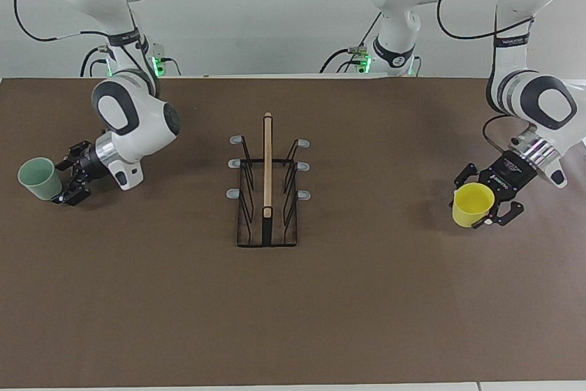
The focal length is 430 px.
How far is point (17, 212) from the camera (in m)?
0.978
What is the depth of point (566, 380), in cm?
80.0
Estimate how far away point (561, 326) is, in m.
0.856
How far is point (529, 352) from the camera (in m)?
0.823
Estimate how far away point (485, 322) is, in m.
0.855
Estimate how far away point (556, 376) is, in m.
0.802
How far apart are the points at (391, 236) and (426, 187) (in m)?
0.162
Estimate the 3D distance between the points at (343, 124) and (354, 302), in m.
0.478
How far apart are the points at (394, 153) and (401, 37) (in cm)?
37.3
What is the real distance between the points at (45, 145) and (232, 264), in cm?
57.5
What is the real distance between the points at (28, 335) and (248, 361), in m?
0.427
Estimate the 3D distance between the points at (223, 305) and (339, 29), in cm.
140.9
